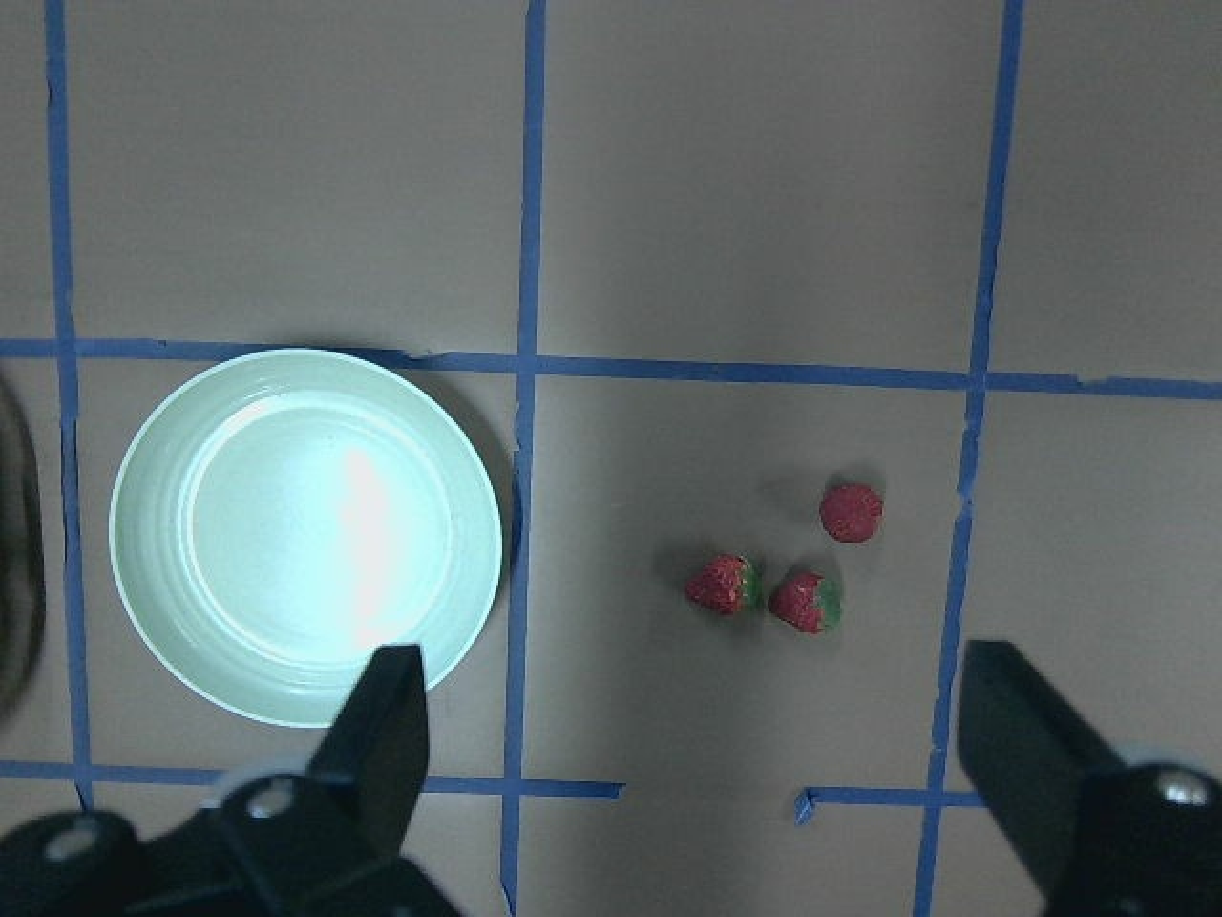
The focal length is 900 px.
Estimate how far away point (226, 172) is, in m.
0.44
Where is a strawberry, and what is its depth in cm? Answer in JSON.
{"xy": [722, 587], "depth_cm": 45.3}
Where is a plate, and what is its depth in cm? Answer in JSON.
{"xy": [308, 520], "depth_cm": 46.6}
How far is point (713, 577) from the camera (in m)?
0.46
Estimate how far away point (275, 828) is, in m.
0.10
